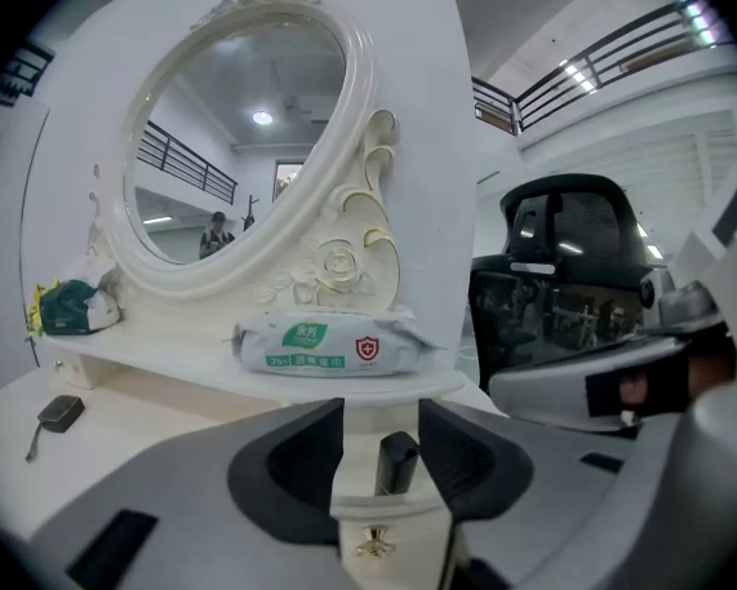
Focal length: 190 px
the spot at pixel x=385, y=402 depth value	15 centimetres.
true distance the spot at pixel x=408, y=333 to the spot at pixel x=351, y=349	5 centimetres.
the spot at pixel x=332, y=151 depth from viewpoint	22 centimetres.
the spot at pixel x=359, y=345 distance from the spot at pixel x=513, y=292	44 centimetres.
